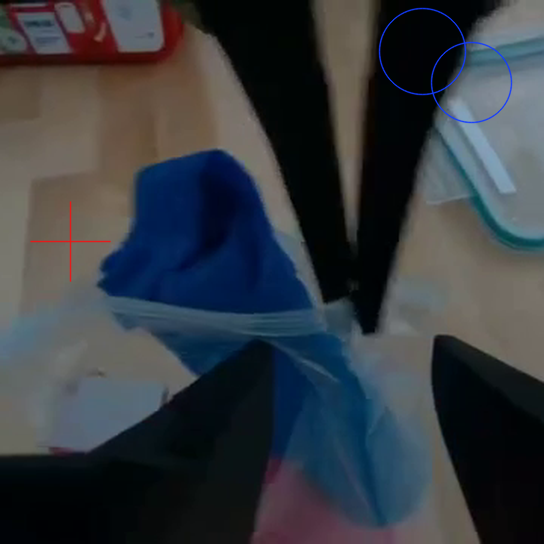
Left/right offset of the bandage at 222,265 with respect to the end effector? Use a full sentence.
The horizontal offset in the image from the tool tip to the bandage at 222,265 is 1.3 inches to the left.

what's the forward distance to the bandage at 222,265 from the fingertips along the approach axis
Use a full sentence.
Ignoring sideways offset, the bandage at 222,265 is ahead of the fingertips along the tool axis by 1.0 inches.

